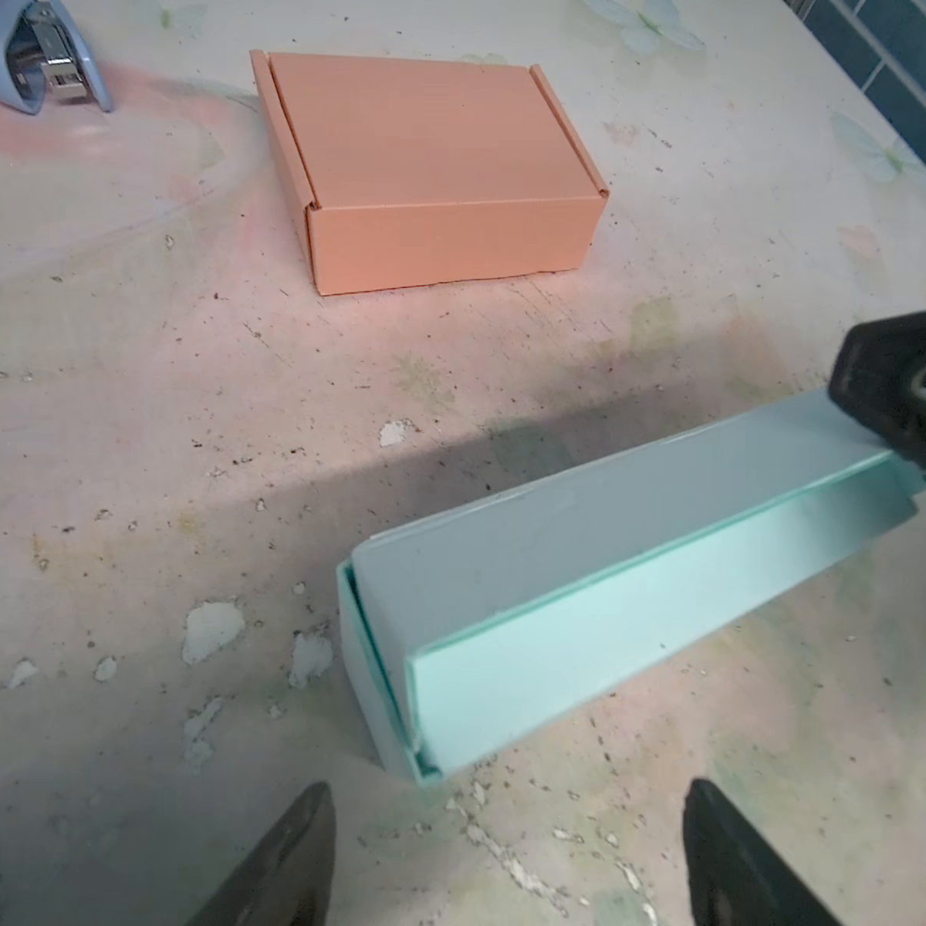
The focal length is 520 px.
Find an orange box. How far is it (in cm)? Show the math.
Pixel: (438, 171)
Opposite edges: (422, 60), (445, 281)
Size in pixels = √((445 − 422)² + (281 − 60)²) = 222 px
Real size ≈ 11.3 cm
Distance = focal length × real size ÷ size in pixels = 520 × 11.3 ÷ 222 = 26.5 cm
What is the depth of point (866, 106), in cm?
49.2
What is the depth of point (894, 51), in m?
0.54
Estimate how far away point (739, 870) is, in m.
0.07
